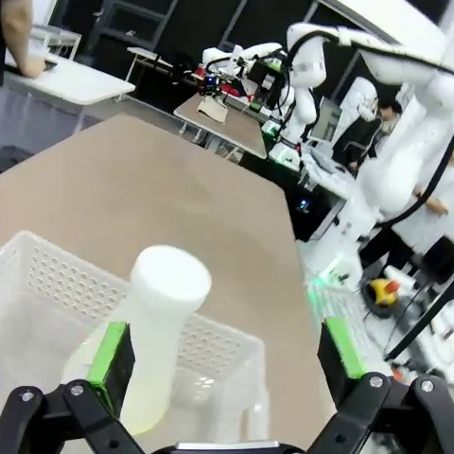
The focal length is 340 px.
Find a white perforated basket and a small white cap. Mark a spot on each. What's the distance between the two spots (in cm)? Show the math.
White perforated basket: at (41, 297), depth ≈ 33.6 cm
Small white cap: at (170, 279), depth ≈ 21.2 cm
Gap across the image ≈ 17.6 cm
Depth gap = 33.6 − 21.2 = 12.4 cm
Total distance = √(gap across the image² + depth gap²) = √(17.6² + 12.4²) = 21.5 cm
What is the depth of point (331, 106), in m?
2.721
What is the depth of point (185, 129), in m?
4.188
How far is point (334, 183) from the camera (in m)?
2.138
